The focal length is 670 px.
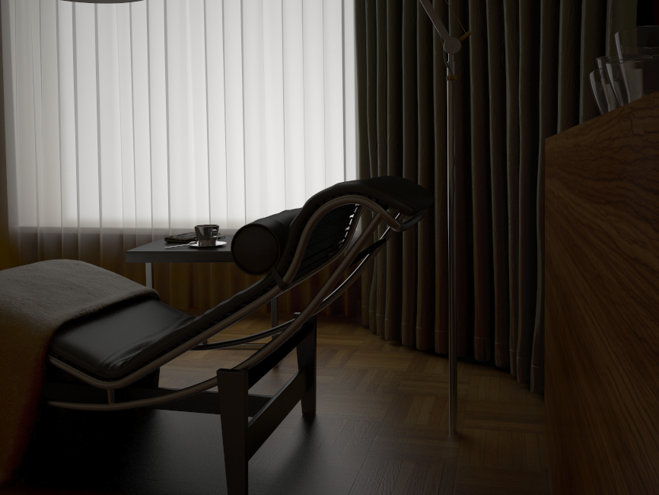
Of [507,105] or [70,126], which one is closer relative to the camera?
[507,105]

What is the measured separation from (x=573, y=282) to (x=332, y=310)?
2.54 meters

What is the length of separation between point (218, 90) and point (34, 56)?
3.75ft

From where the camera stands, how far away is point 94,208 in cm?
384

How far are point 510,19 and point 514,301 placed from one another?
1.05 m

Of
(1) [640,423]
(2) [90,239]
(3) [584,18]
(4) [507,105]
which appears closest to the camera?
(1) [640,423]

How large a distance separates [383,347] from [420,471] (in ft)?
3.93

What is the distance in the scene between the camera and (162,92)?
3645 millimetres

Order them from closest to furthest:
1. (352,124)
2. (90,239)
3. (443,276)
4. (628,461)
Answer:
(628,461) → (443,276) → (352,124) → (90,239)

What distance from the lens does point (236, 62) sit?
3.51 metres

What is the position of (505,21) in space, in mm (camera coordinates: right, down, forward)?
(649, -830, 2411)

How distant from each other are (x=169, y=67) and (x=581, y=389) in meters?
3.14

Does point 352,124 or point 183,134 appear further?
point 183,134

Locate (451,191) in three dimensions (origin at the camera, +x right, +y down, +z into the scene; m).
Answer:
(0.37, -0.17, 2.01)

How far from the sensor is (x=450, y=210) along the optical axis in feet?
6.64

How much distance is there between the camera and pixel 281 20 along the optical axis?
11.2 feet

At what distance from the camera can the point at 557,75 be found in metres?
2.25

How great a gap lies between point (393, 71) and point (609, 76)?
70.1 inches

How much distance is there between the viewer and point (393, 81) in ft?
9.73

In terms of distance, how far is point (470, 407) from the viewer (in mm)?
2327

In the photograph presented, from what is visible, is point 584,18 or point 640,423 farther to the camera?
point 584,18

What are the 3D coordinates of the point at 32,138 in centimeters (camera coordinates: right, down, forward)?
(-172, -63, 390)

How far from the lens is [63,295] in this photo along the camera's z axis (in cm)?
207
